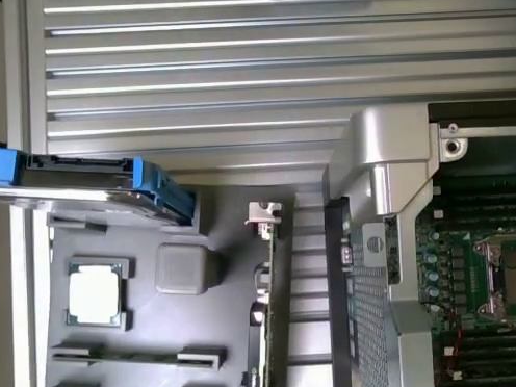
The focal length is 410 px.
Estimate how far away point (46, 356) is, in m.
0.366
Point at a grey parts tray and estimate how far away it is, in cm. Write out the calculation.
Position in the image: (177, 355)
Endpoints: (51, 293), (288, 302)
Size in the image = √((288 - 51)² + (302 - 293)²) = 237 px
Physical size ≈ 21.6 cm
Distance = focal length × physical size / size in the image = 410 × 21.6 / 237 = 37.4 cm
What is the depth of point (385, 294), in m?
0.229
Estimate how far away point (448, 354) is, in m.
0.338
